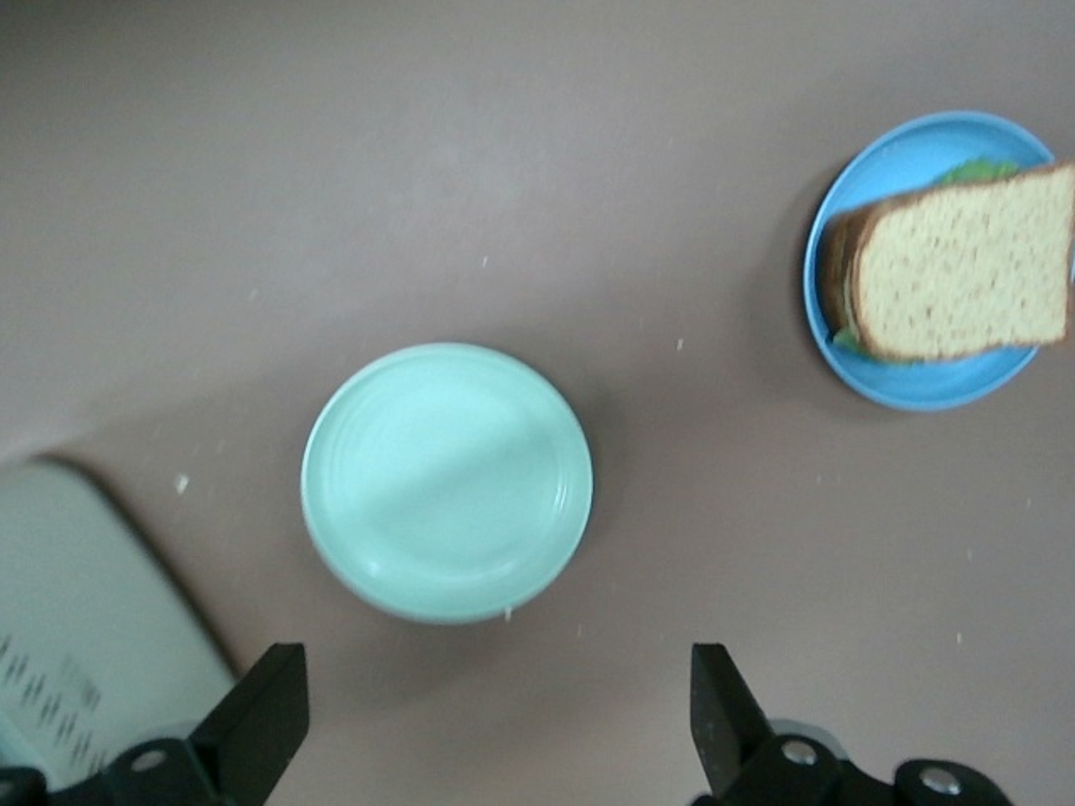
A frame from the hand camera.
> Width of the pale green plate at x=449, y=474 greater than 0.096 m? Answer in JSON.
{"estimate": true}
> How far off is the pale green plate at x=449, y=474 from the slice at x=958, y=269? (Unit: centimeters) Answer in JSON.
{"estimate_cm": 35.9}
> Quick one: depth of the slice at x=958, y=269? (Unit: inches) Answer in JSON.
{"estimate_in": 15.9}
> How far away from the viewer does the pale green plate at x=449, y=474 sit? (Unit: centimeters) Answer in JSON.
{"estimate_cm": 46.5}
